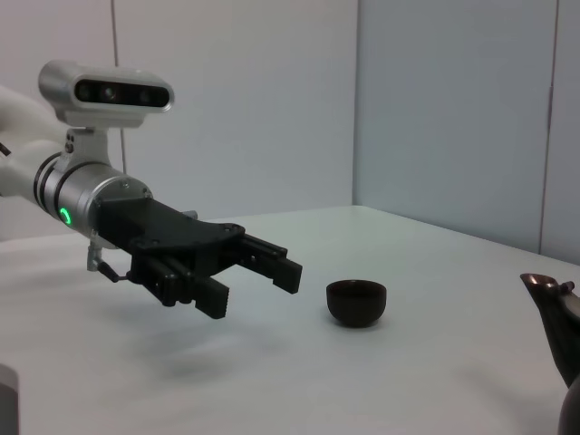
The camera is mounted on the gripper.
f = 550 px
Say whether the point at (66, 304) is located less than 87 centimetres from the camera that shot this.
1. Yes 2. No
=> 1
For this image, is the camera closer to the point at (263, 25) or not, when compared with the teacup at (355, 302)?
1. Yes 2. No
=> 2
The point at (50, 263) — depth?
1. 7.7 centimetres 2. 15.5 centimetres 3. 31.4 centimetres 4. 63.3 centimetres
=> 4
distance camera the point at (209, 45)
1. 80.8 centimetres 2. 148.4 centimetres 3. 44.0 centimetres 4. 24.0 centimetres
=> 1
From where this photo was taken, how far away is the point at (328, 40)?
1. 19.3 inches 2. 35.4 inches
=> 2
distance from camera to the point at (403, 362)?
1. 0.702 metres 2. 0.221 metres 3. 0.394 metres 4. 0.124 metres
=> 3
